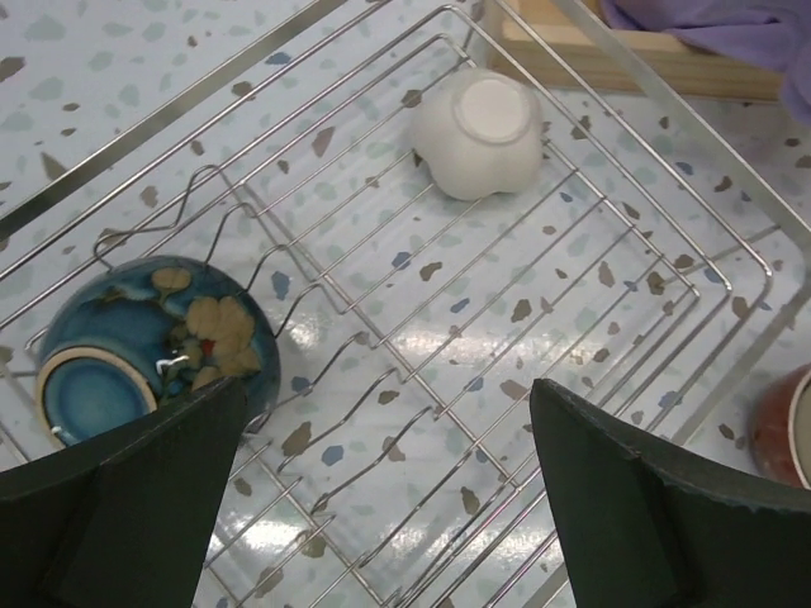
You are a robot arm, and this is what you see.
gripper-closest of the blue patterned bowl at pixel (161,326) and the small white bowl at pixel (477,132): The blue patterned bowl
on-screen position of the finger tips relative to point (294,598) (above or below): Above
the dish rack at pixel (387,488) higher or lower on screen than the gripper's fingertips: Lower
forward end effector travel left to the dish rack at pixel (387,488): 2.0 inches
